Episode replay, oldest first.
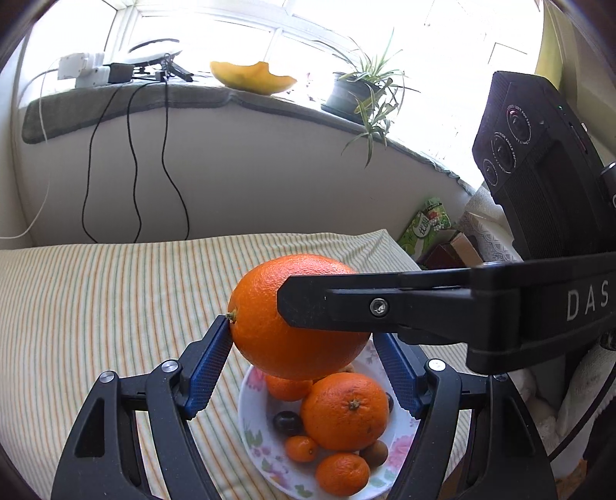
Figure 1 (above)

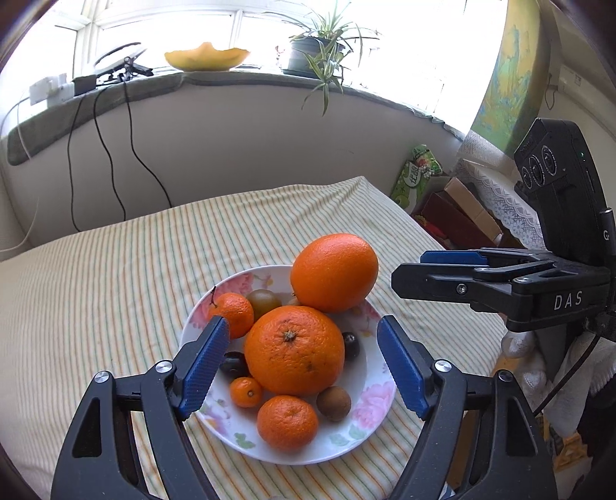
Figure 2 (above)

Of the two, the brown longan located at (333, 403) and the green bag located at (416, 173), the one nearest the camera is the brown longan.
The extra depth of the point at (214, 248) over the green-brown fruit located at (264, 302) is 0.082 meters.
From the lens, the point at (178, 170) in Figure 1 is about 0.363 meters away.
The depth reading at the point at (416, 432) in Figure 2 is 0.154 meters.
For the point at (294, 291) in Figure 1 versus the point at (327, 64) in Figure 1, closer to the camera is the point at (294, 291) in Figure 1.
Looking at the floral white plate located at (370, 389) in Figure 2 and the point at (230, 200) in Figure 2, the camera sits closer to the floral white plate located at (370, 389) in Figure 2.
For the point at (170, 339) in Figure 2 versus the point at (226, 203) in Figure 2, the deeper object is the point at (226, 203) in Figure 2.
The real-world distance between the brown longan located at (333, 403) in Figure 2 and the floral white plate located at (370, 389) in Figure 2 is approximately 0.040 meters.
